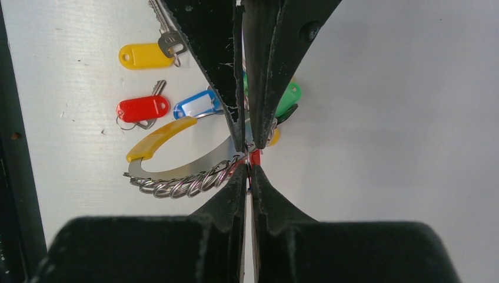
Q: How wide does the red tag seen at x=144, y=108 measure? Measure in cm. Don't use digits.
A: two centimetres
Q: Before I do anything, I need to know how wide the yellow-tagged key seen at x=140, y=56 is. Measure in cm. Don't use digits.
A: two centimetres
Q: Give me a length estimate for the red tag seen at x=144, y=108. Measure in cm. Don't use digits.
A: five centimetres
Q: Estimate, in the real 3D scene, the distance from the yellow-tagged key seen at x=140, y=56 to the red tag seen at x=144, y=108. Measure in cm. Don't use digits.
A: five centimetres
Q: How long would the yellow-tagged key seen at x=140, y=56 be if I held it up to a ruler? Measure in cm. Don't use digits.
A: four centimetres
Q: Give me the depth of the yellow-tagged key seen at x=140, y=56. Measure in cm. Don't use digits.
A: twenty-three centimetres
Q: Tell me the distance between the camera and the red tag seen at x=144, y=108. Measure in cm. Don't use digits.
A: twenty-four centimetres
